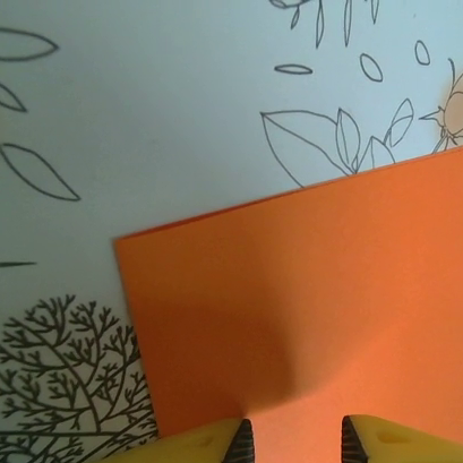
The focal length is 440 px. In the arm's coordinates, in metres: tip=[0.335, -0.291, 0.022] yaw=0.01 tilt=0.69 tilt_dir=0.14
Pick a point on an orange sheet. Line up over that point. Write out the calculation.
Orange sheet: at (297, 310)
Going straight down, the gripper lands at: (279, 420)
Offset right in the picture ≈ 0.005 m
Offset up in the picture ≈ 0.025 m
Picture right, in the arm's axes = (cos(yaw), sin(yaw)) = (cos(0.01), sin(0.01)) = (1.000, 0.010)
Picture up, in the arm's axes = (-sin(yaw), cos(yaw)) = (-0.010, 1.000)
Move = offset right × picture right + offset up × picture up = 0.005 × (1.000, 0.010) + 0.025 × (-0.010, 1.000) = (0.005, 0.025) m
Target = tip + move = (0.335, -0.291) + (0.005, 0.025) = (0.340, -0.266) m
Distance to move = √(0.005² + 0.025²) = 0.025 m
Lined up before the move (within 0.02 m)? 0.025 ≥ 0.02, so no
